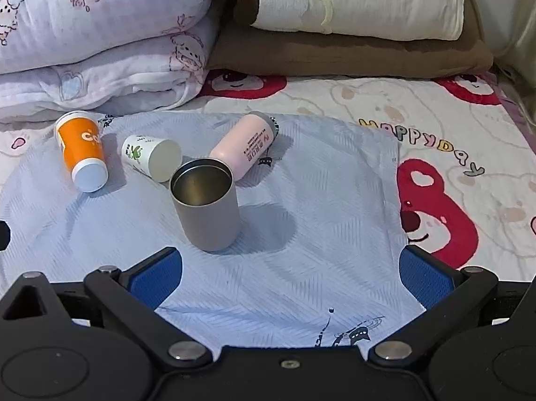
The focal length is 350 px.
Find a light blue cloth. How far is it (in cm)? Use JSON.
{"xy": [321, 239], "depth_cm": 45.9}
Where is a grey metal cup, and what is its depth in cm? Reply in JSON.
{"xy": [214, 223], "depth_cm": 39.4}
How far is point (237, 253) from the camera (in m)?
0.442
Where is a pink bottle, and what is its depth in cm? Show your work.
Location: (256, 130)
Endpoints: (231, 129), (260, 155)
Span in pixels = √((260 - 231)² + (155 - 129)²) = 39 px
True span ≈ 6.0 cm
Distance = focal length · true span / span in pixels = 350 · 6.0 / 39 = 53.8 cm
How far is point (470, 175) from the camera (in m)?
0.576
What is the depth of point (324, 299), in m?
0.395
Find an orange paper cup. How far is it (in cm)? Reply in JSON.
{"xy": [77, 130], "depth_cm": 50.0}
